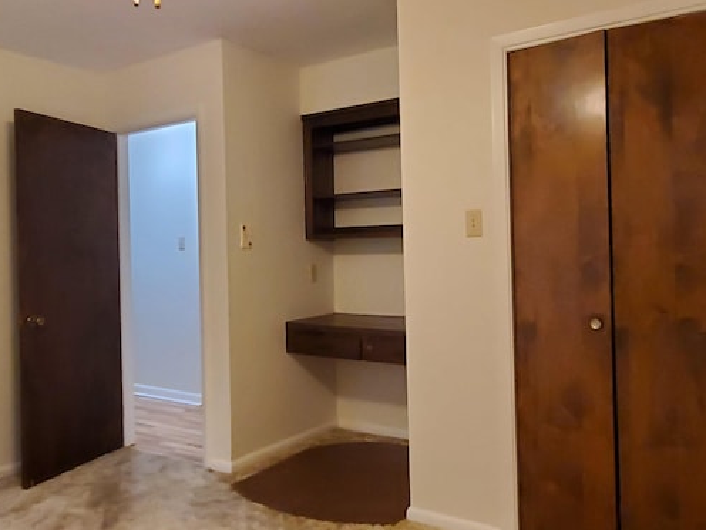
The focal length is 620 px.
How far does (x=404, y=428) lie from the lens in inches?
155

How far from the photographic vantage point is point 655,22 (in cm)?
219

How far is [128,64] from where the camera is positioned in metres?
3.70

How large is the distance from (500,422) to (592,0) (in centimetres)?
164

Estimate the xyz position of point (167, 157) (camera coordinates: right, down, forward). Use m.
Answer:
(-1.56, -0.90, 5.08)

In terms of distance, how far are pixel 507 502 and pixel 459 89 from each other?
1680 mm

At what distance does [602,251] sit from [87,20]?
2.58 m

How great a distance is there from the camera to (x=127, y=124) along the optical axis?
3771 millimetres

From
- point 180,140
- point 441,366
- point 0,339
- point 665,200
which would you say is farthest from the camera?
point 180,140

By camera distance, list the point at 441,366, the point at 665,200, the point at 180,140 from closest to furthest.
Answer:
the point at 665,200 → the point at 441,366 → the point at 180,140

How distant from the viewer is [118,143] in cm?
387

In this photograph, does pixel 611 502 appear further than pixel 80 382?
No

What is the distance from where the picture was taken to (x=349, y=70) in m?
3.80

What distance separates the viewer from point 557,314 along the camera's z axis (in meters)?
2.40

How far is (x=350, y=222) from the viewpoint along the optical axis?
4.04 meters

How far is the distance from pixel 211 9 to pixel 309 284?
1765mm

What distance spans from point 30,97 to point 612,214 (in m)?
3.15

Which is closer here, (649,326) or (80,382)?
(649,326)

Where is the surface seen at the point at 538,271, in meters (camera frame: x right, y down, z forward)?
(0.72, 0.02, 2.43)

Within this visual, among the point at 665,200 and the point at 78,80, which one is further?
the point at 78,80

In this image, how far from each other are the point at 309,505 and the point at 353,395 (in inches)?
49.3

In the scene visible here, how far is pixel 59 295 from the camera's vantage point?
339 cm

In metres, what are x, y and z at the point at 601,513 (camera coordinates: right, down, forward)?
(0.91, 0.91, 2.35)
